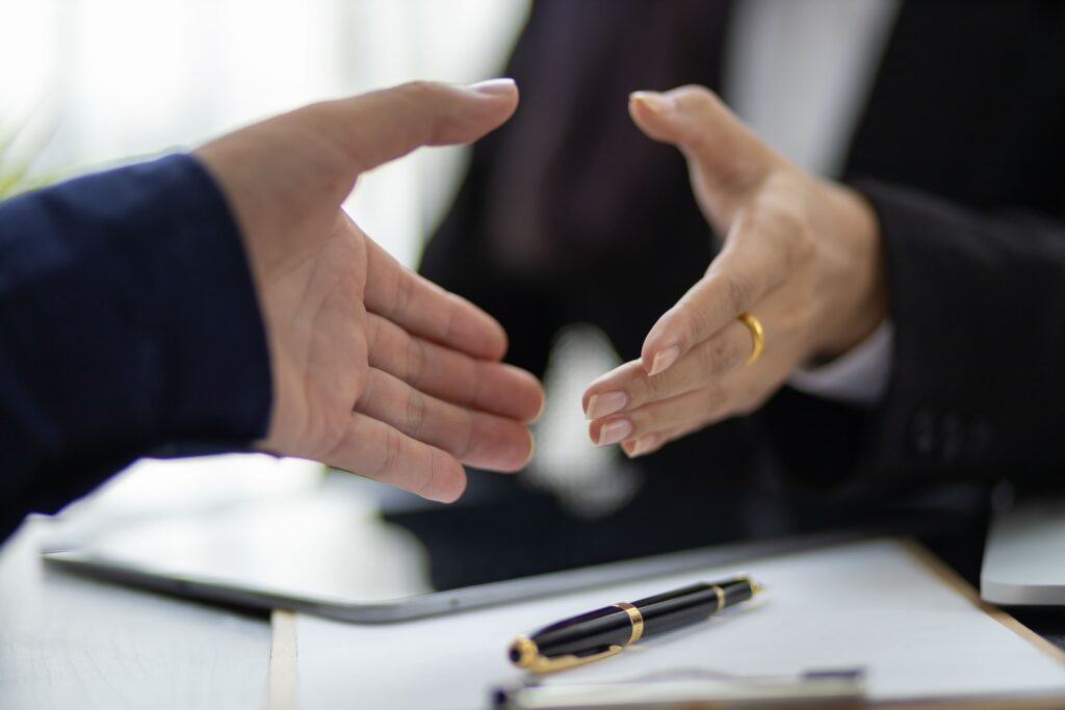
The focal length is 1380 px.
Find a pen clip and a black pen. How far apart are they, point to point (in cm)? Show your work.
Pen clip: pixel (569, 660), depth ~ 39.7 cm
Black pen: pixel (625, 625), depth ~ 41.3 cm
Gap in the image plane ~ 1.9 cm
Depth gap = 41.3 - 39.7 = 1.6 cm
Total distance = sqrt(gap in the image plane**2 + depth gap**2) = sqrt(1.9**2 + 1.6**2) = 2.5 cm
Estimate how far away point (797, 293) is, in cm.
54.0
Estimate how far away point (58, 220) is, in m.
0.389
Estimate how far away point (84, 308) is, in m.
0.381
